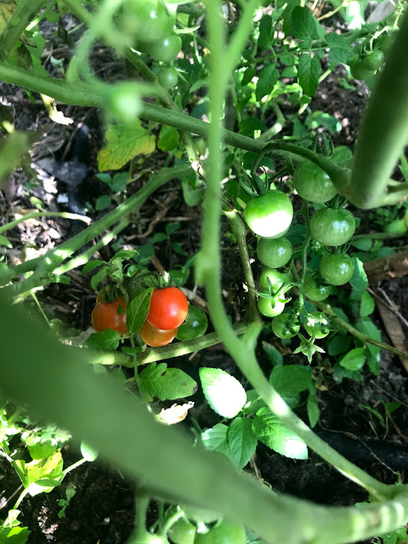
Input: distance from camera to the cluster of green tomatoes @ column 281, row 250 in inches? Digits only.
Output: 13.8
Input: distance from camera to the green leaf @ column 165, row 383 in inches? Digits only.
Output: 14.1
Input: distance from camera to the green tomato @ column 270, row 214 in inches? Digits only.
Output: 12.8
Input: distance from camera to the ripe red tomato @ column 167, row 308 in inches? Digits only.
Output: 15.5
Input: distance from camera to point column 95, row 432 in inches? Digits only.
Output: 7.0
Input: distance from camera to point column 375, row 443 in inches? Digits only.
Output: 21.0
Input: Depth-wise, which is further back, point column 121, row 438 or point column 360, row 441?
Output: point column 360, row 441
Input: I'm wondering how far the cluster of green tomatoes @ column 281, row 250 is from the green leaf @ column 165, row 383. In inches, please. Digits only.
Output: 3.8
